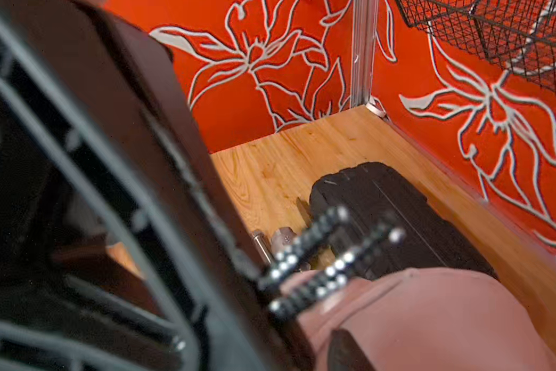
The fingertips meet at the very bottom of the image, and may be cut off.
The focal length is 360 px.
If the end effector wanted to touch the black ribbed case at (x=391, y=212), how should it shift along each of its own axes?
180 mm to the right, 201 mm down, 335 mm forward
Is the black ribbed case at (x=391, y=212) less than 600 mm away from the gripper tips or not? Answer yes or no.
Yes
